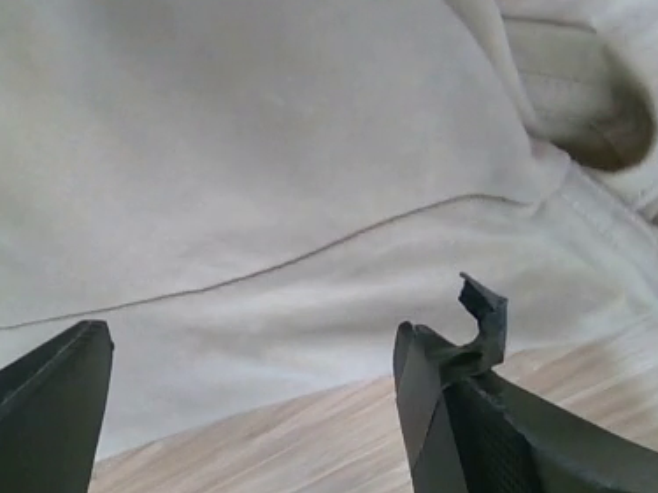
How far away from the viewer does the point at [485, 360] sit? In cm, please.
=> Roughly 12.7 cm.
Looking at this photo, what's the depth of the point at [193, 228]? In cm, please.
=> Somewhere near 21.8 cm.
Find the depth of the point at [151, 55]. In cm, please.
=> It's about 18.7 cm away.
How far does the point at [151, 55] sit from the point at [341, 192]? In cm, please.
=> Just about 6.8 cm.
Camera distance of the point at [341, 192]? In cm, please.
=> 21.0 cm.
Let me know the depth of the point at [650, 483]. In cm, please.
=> The point at [650, 483] sits about 6.9 cm away.
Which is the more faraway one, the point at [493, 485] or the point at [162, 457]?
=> The point at [162, 457] lies farther out.
